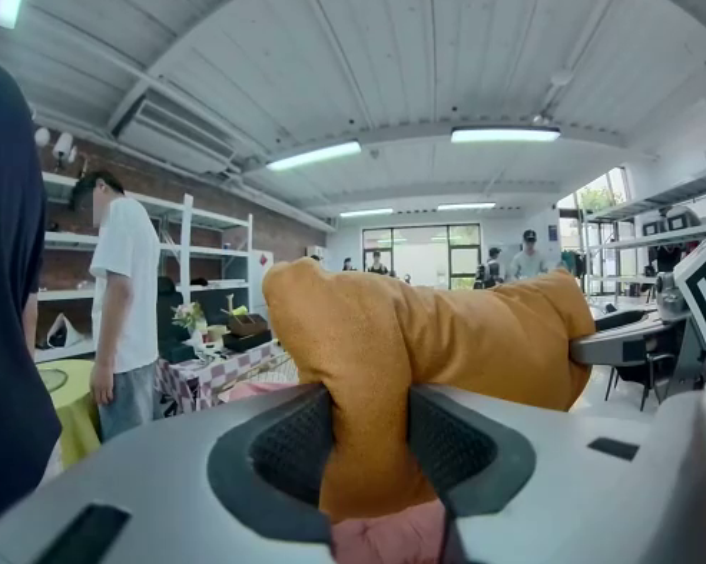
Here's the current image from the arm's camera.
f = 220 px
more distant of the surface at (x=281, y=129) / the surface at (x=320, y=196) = the surface at (x=320, y=196)
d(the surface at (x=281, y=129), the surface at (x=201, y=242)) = 1.8 m
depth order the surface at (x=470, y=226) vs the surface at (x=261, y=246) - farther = the surface at (x=470, y=226)
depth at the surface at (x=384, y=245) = 5.2 m
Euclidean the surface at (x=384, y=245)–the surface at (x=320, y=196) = 1.9 m
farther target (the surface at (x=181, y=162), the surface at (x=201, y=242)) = the surface at (x=201, y=242)
